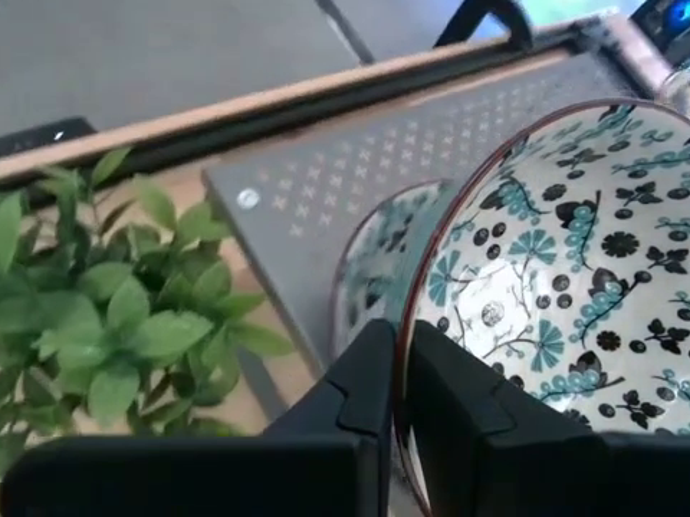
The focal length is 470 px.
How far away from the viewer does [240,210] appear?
0.21m

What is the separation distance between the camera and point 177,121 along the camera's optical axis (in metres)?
0.35

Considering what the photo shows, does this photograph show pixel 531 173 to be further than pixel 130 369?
No

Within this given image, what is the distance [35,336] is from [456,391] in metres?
0.15

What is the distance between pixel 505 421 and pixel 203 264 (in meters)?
0.17

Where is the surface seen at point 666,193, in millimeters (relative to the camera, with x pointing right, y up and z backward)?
(104, 21, -147)

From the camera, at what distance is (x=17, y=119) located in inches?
45.01

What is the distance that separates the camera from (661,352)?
0.16 meters

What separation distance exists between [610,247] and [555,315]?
3.0cm

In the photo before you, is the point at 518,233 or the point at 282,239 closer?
the point at 518,233

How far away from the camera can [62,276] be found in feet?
0.59

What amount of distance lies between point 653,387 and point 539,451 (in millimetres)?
145

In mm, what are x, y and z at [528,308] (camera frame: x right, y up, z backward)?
(64, -17, -161)

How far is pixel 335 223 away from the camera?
22.2cm

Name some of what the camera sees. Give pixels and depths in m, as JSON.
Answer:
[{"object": "plant sprig", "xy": [68, 302], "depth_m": 0.161}]

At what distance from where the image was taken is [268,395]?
30.8cm

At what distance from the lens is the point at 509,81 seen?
0.31 m

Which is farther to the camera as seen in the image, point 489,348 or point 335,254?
point 335,254
